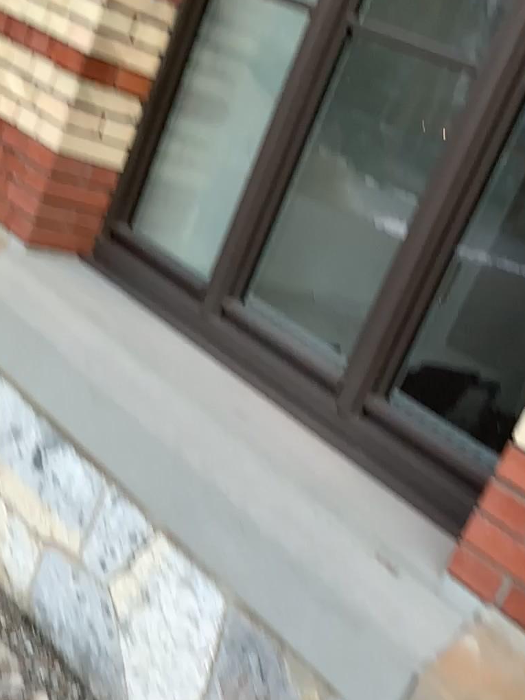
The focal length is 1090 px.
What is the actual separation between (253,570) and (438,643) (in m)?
0.46

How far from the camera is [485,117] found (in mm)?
2421

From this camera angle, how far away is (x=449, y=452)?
249cm

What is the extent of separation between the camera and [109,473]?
2.68 metres

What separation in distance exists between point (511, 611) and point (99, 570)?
43.4 inches

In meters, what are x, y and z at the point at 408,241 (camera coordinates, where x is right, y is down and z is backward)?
(0.33, -0.25, -2.53)

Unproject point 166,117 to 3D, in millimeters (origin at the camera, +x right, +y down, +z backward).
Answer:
(-295, -709, -3402)

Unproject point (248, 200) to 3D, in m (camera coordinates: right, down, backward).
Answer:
(-0.04, -0.39, -2.89)

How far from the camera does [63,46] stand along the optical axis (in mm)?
3222

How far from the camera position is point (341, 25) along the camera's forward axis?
109 inches

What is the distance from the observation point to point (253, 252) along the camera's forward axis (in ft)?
9.72

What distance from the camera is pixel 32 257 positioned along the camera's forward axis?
3266mm

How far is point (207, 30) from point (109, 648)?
186 cm

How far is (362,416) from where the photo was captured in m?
2.61

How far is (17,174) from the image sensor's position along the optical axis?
3.30 metres
